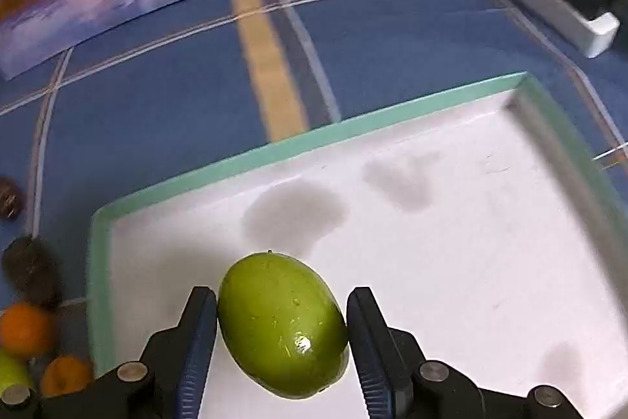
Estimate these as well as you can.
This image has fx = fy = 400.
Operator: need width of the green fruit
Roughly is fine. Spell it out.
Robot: Four centimetres.
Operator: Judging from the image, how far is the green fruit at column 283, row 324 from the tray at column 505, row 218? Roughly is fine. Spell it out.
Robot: Sixteen centimetres.
